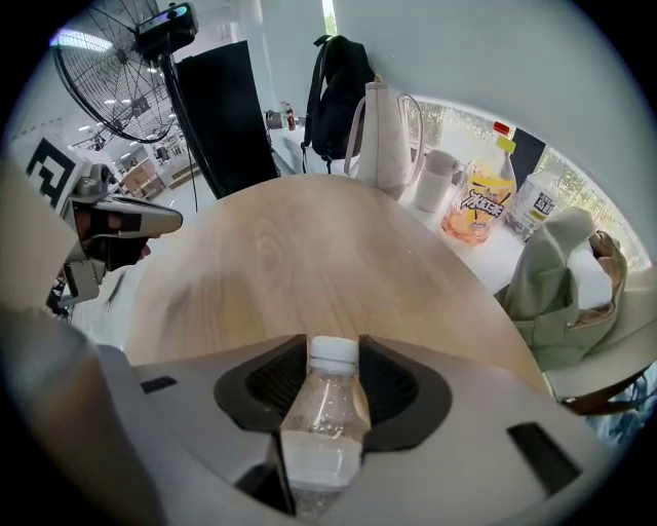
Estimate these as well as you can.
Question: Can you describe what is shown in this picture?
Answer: A gripper holds a clear plastic bottle with a white cap in front of a light wooden table, with bags, more bottles and a large fan around it.

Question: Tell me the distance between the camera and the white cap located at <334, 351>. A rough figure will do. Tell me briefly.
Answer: Estimated at 9 centimeters.

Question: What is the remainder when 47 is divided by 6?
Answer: The remainder is 5.

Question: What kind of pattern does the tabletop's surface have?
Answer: It has a light wood grain pattern.

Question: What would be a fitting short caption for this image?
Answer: Gripper holding a bottle by a wooden table

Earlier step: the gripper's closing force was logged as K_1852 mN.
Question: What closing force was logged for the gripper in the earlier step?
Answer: The logged closing force was K_1852 mN.

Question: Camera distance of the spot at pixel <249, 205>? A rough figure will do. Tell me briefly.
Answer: Maybe 26 centimeters.

